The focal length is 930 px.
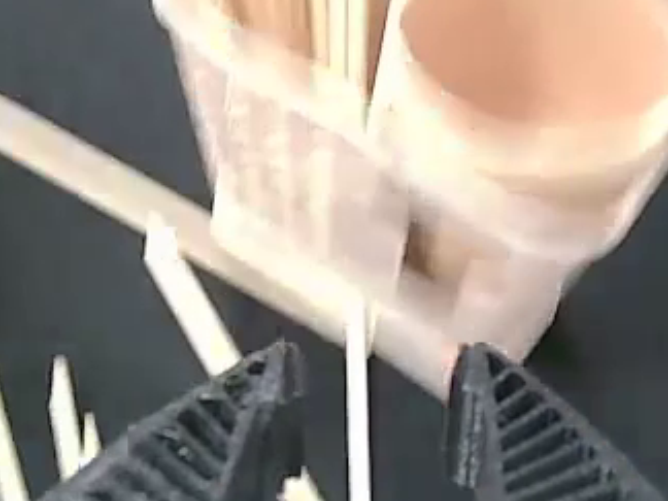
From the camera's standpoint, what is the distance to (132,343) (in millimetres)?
369

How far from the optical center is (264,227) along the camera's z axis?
0.382 meters

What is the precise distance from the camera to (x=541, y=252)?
0.818ft

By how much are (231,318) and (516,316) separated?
0.123 meters

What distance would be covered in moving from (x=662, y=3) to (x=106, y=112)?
0.814ft

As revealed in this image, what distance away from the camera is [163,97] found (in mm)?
407

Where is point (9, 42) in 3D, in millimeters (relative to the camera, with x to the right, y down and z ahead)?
(-143, -92, 416)

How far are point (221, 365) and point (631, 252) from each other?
0.174 meters

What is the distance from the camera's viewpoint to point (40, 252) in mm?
381

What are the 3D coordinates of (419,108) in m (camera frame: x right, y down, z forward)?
(0.021, -0.034, 0.224)

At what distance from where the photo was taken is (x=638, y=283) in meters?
0.382

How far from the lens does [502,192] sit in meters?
0.235

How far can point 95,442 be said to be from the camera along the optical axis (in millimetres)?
357

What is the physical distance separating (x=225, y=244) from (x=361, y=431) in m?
0.093

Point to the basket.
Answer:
(304, 176)
